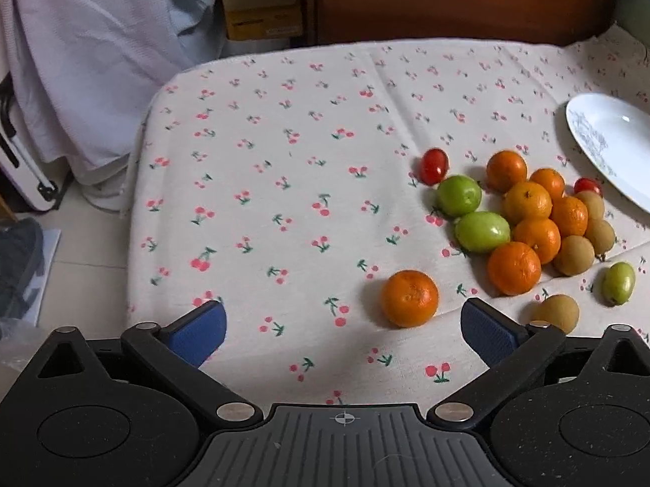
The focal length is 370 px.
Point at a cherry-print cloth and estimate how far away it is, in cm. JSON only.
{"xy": [279, 200], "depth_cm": 25.4}
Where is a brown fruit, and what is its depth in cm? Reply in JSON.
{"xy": [573, 259], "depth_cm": 20.8}
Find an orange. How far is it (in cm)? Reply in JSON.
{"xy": [410, 295], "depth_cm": 18.7}
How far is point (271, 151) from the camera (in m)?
0.284
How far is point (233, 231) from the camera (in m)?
0.236
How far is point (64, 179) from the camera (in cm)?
68.0
